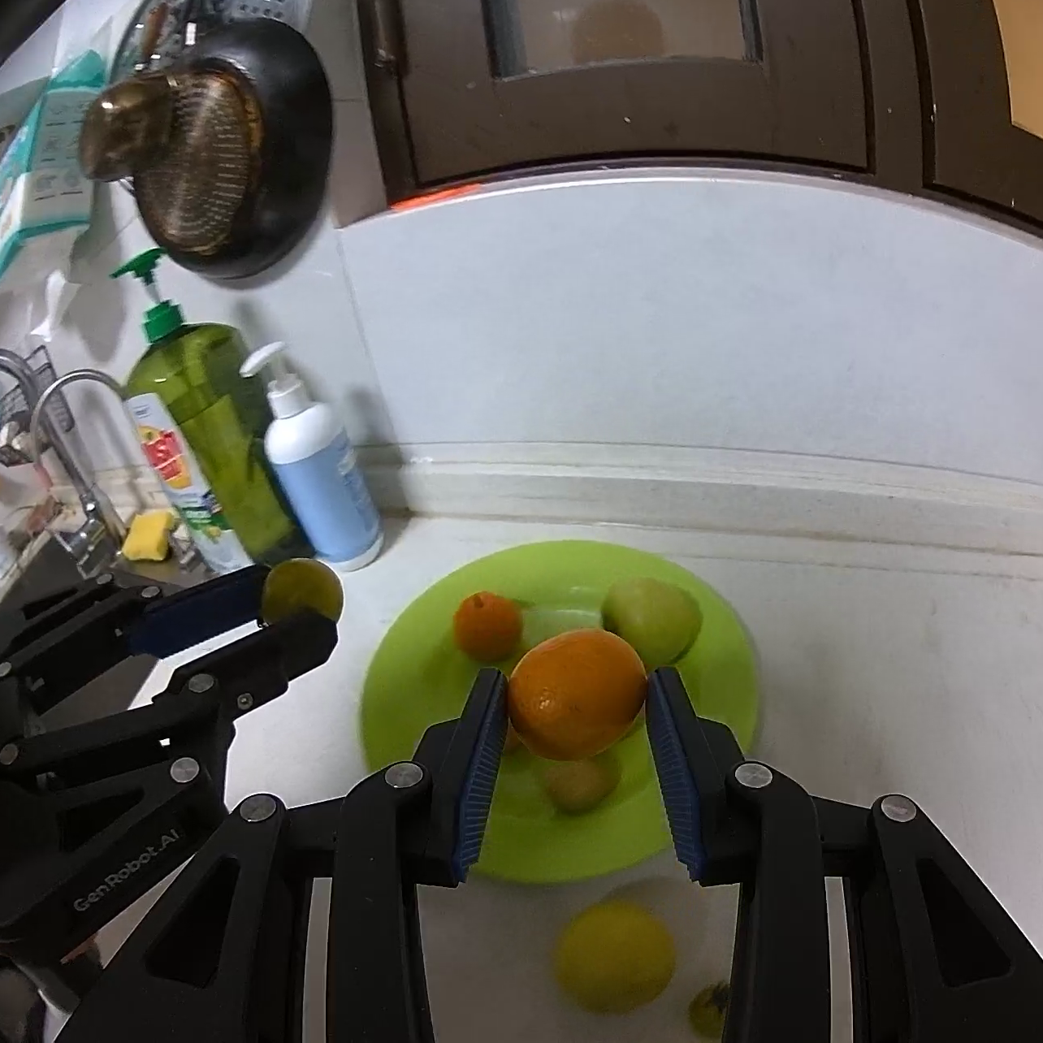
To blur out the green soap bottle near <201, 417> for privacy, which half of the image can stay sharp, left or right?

right

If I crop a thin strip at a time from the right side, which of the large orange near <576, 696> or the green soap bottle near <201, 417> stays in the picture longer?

the green soap bottle

